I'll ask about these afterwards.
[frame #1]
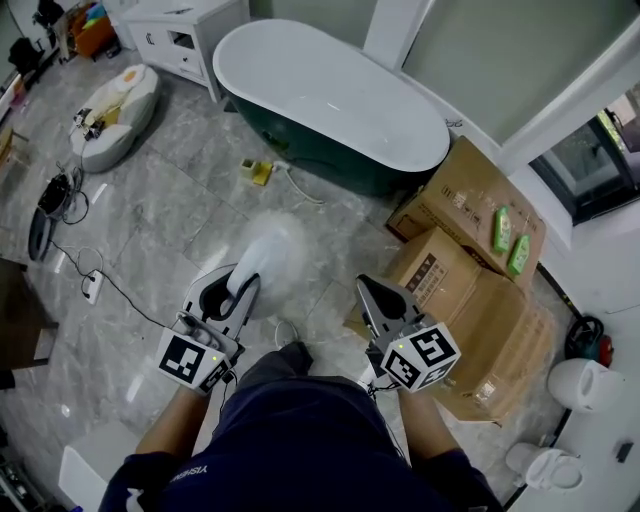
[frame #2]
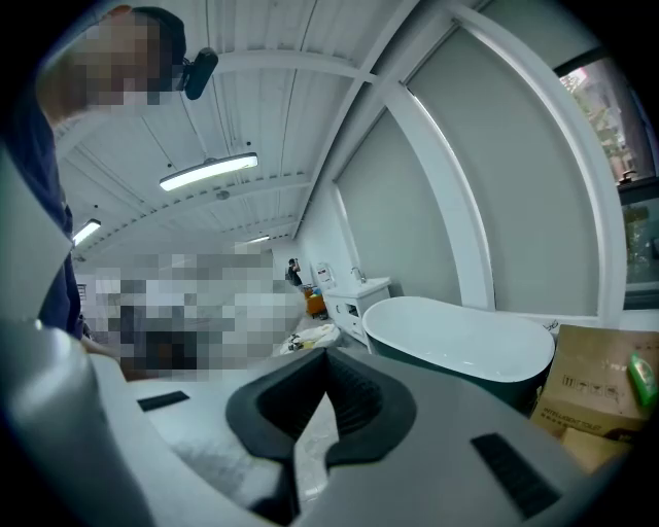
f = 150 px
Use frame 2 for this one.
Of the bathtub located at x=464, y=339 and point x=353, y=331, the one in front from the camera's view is the bathtub located at x=464, y=339.
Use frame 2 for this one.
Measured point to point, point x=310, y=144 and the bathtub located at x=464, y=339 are 275 cm apart.
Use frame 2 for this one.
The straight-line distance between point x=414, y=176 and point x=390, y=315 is 128 cm.
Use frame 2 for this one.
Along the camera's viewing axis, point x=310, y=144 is 184 cm out.
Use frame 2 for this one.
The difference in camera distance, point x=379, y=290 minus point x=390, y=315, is 37 cm.
